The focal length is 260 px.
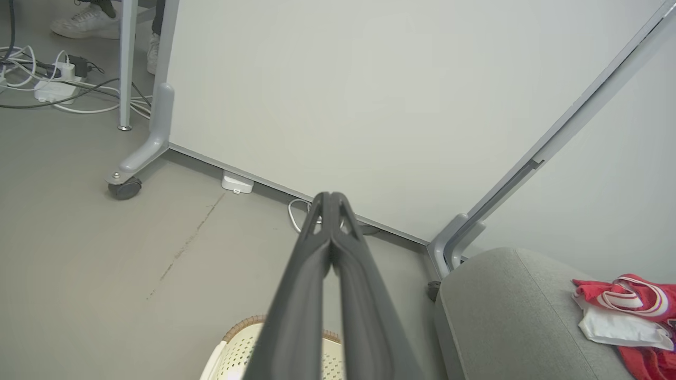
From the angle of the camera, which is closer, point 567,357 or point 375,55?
point 567,357

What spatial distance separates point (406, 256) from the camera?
94.4 centimetres

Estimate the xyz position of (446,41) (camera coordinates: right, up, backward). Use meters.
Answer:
(0.247, 0.322, -0.586)

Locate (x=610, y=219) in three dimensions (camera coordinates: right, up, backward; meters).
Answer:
(0.937, -0.129, -0.850)

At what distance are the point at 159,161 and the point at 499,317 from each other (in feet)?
3.16

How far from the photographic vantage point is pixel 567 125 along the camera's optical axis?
690mm

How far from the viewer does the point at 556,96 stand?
644 mm

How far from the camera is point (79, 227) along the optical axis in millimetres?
525

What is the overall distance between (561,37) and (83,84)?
1.42 meters

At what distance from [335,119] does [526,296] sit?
0.58 m

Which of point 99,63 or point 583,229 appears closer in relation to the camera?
point 583,229

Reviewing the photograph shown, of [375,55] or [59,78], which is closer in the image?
[375,55]

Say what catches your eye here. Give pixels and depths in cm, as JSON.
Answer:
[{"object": "power strip", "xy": [52, 89], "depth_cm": 76.8}]

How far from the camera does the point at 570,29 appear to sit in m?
0.56

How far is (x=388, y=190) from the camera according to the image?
32.08 inches

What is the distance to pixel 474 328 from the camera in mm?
547

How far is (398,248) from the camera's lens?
0.96 m

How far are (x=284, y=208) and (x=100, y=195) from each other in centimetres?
47.4
